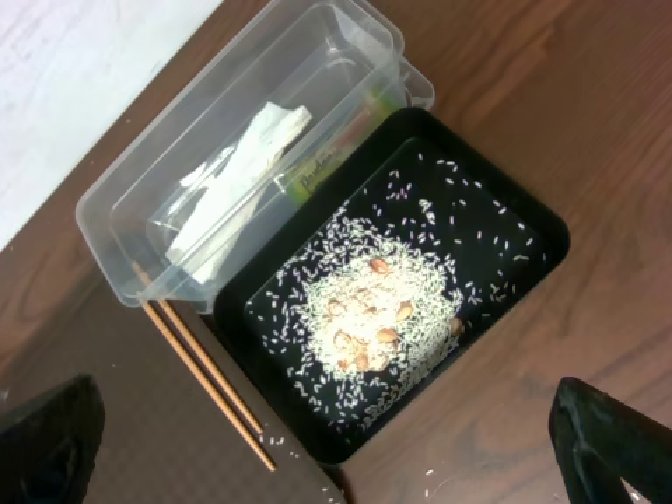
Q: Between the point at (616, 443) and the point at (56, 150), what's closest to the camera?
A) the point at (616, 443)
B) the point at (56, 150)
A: A
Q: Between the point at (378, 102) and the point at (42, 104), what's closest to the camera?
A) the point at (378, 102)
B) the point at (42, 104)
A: A
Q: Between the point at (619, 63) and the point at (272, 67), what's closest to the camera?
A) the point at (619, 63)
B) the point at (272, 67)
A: A
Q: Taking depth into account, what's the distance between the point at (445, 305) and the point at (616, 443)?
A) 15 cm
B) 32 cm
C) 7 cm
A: B
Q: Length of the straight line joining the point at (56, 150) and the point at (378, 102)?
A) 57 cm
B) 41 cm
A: B
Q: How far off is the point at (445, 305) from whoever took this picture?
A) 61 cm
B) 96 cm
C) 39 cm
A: C
